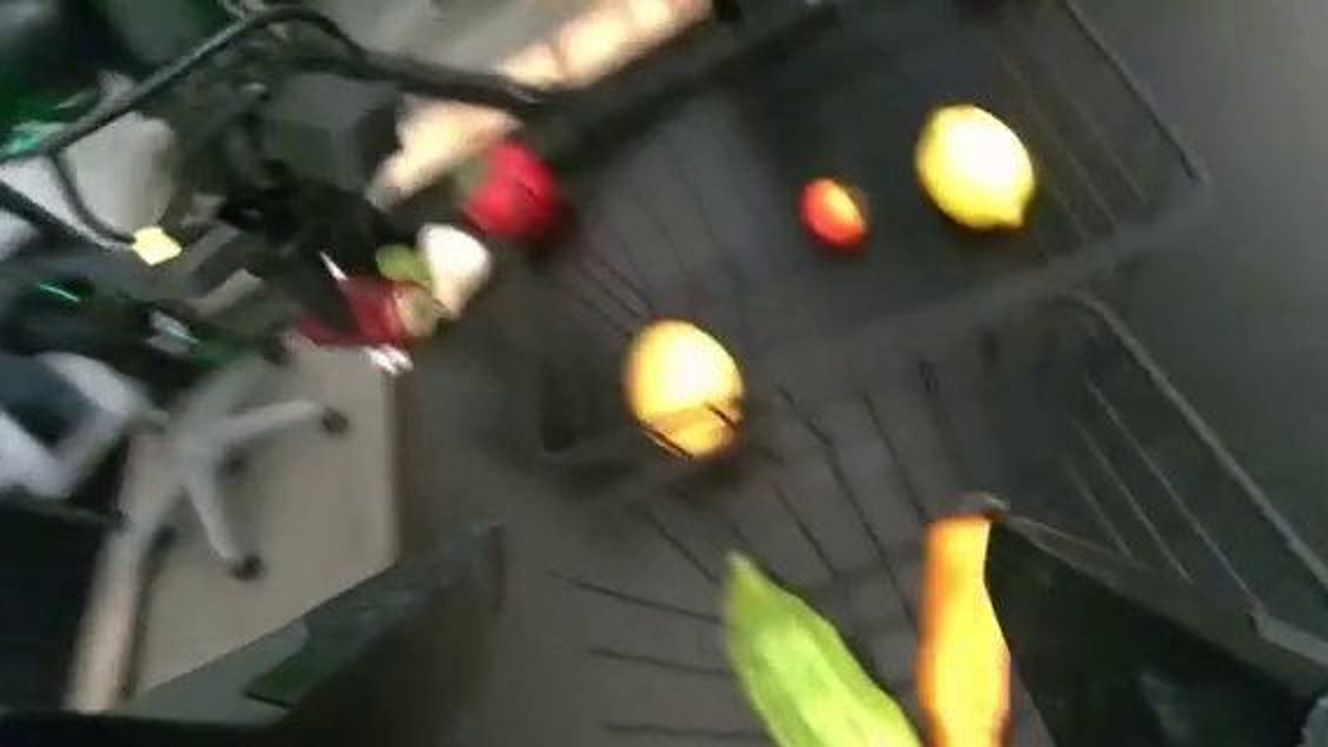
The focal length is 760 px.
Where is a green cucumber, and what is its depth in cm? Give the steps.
Position in the image: (839, 724)
Endpoints: (768, 731), (855, 661)
Size in the image = sqrt((855 - 768)**2 + (731 - 661)**2) = 112 px
Actual size ~ 4.7 cm
Depth = focal length * actual size / size in the image = 760 * 4.7 / 112 = 31.9 cm
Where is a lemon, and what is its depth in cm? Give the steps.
Position in the image: (972, 159)
Endpoints: (920, 141), (1031, 196)
Size in the image = sqrt((1031 - 920)**2 + (196 - 141)**2) = 124 px
Actual size ~ 6.8 cm
Depth = focal length * actual size / size in the image = 760 * 6.8 / 124 = 41.7 cm
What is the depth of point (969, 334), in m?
0.420
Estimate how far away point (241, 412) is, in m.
1.993
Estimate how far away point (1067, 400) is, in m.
0.381
